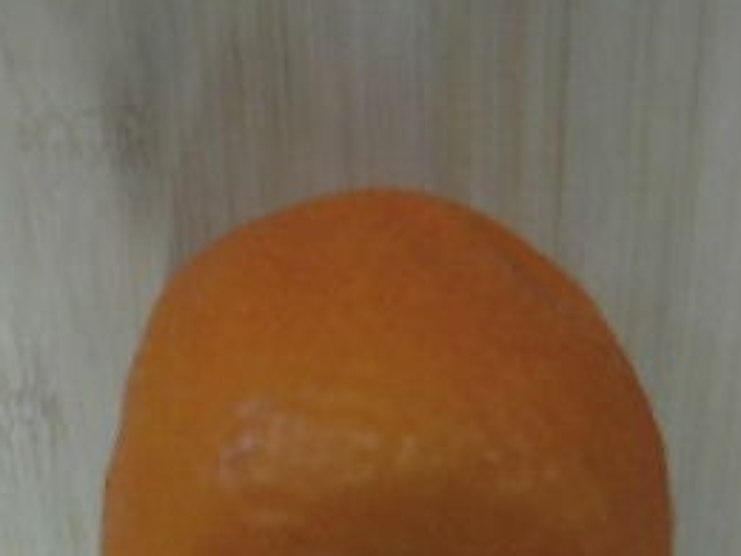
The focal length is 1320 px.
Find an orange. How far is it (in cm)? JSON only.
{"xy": [389, 517], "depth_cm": 13.2}
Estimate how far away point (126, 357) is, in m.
0.190
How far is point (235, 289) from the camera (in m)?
0.156
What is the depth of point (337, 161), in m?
0.175
